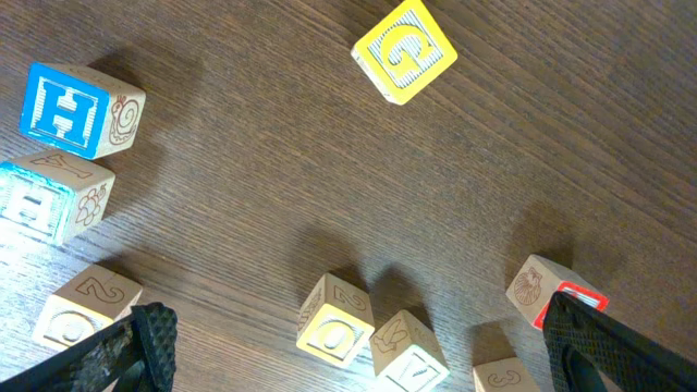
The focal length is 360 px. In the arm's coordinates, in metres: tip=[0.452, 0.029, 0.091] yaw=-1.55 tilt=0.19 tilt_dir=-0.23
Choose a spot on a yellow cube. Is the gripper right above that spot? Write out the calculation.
Yellow cube: at (403, 53)
Going straight down, the gripper lands at: (338, 209)
Error right in the picture ≈ 0.025 m
Error up in the picture ≈ 0.076 m
Picture right, in the arm's axes = (cos(yaw), sin(yaw)) = (cos(-1.55), sin(-1.55)) = (0.021, -1.000)
Picture up, in the arm's axes = (-sin(yaw), cos(yaw)) = (1.000, 0.021)
Move = error right × picture right + error up × picture up = 0.025 × (0.021, -1.000) + 0.076 × (1.000, 0.021) = (0.077, -0.023) m
Goal = tip + move = (0.452, 0.029) + (0.077, -0.023) = (0.529, 0.006) m
Distance to move = √(0.077² + (-0.023)²) = 0.080 m
Lined up (within 0.02 m)? 0.080 ≥ 0.02, so no
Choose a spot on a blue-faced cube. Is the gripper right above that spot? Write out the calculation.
Blue-faced cube: at (54, 185)
Going straight down, the gripper lands at: (338, 209)
Error right in the picture ≈ -0.122 m
Error up in the picture ≈ 0.022 m
Picture right, in the arm's axes = (cos(yaw), sin(yaw)) = (cos(-1.55), sin(-1.55)) = (0.021, -1.000)
Picture up, in the arm's axes = (-sin(yaw), cos(yaw)) = (1.000, 0.021)
Move = error right × picture right + error up × picture up = -0.122 × (0.021, -1.000) + 0.022 × (1.000, 0.021) = (0.019, 0.122) m
Goal = tip + move = (0.452, 0.029) + (0.019, 0.122) = (0.471, 0.151) m
Distance to move = √(0.019² + 0.122²) = 0.123 m
Lined up (within 0.02 m)? 0.123 ≥ 0.02, so no
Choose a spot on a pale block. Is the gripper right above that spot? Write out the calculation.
Pale block: at (95, 298)
Going straight down, the gripper lands at: (338, 209)
Error right in the picture ≈ -0.121 m
Error up in the picture ≈ -0.038 m
Picture right, in the arm's axes = (cos(yaw), sin(yaw)) = (cos(-1.55), sin(-1.55)) = (0.021, -1.000)
Picture up, in the arm's axes = (-sin(yaw), cos(yaw)) = (1.000, 0.021)
Move = error right × picture right + error up × picture up = -0.121 × (0.021, -1.000) + (-0.038) × (1.000, 0.021) = (-0.041, 0.120) m
Goal = tip + move = (0.452, 0.029) + (-0.041, 0.120) = (0.411, 0.149) m
Distance to move = √((-0.041)² + 0.120²) = 0.127 m
Lined up (within 0.02 m)? 0.127 ≥ 0.02, so no
